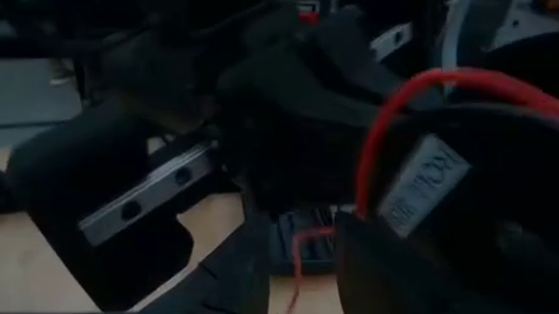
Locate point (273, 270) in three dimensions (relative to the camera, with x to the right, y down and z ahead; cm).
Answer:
(-0.7, 11.7, 42.2)

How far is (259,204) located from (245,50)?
5.5 cm

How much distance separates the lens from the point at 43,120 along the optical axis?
2380mm

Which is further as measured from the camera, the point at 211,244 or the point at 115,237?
the point at 211,244

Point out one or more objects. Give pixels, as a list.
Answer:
- short red strand [299, 262]

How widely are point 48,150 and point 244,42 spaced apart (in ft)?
0.247

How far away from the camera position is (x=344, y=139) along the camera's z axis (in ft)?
0.395

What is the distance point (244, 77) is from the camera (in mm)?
127

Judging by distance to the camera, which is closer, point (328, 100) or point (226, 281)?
point (226, 281)

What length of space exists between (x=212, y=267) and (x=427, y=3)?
16.6 centimetres

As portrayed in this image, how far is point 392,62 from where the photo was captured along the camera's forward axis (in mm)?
197

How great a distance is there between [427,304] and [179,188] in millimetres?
94

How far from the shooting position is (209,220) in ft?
1.645

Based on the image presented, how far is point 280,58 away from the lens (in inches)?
5.31

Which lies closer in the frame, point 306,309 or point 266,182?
point 266,182

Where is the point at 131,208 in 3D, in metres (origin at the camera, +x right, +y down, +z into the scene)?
(-0.046, 0.016, 0.126)

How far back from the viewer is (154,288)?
0.139 m

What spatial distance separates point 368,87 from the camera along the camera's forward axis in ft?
0.434
